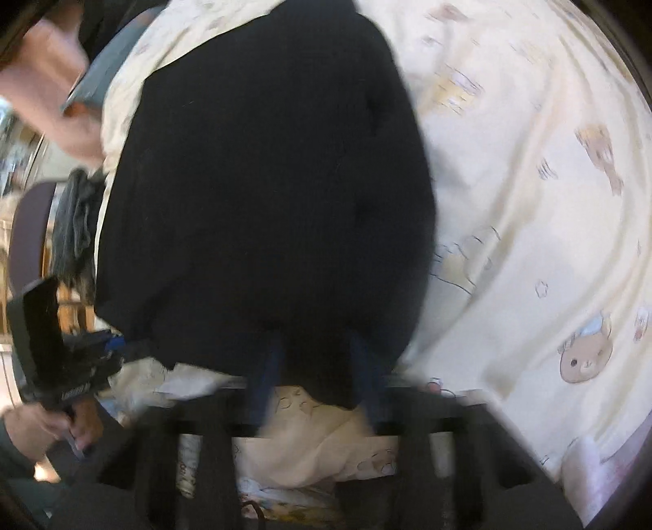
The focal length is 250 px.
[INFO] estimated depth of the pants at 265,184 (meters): 0.170
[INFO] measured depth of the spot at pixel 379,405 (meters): 0.069
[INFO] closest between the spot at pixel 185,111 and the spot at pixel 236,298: spot at pixel 236,298
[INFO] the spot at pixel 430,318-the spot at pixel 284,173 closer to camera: spot at pixel 430,318
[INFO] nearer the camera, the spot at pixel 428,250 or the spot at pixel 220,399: spot at pixel 220,399
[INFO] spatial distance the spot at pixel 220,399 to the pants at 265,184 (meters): 0.144
